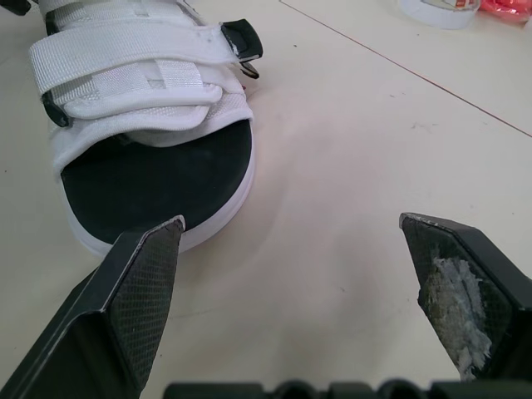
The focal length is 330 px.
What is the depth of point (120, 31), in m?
0.150
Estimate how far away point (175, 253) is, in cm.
10.0
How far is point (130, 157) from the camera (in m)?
0.158
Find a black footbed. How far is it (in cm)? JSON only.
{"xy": [125, 184], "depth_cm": 15.0}
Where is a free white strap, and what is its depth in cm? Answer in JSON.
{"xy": [71, 54], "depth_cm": 14.1}
